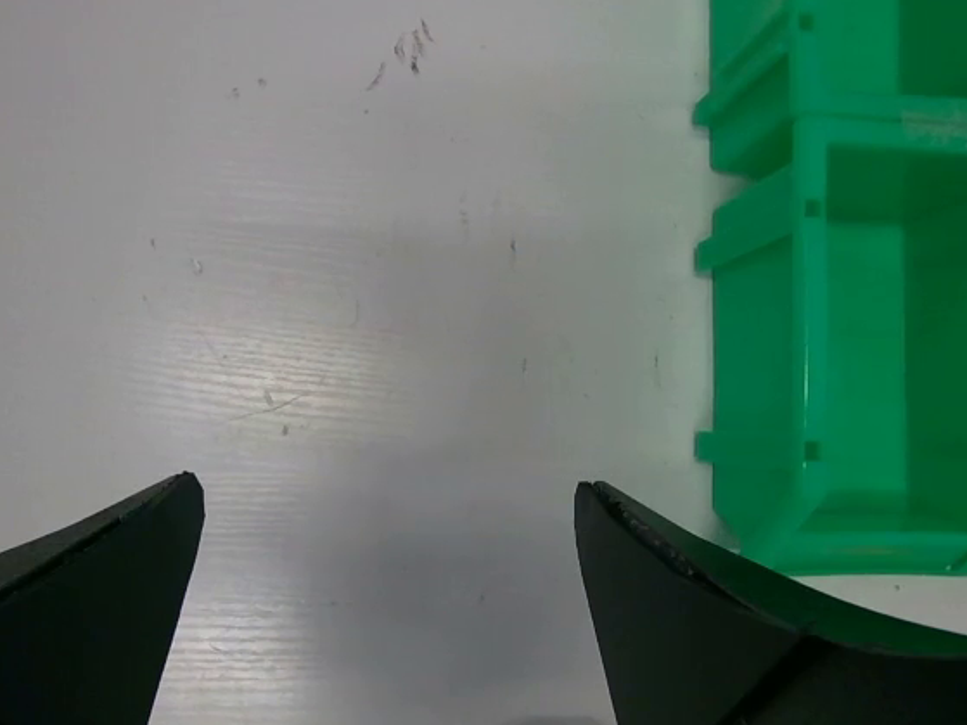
how far do the fingers have to go forward to get to the green tray near 867,466
(Unit: cm) Format: JSON Answer: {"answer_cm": 10.9}
Left/right offset of the green tray near 867,466 with respect to the end effector in cm? Format: JSON Use signs: + is left. Answer: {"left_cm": -22.6}
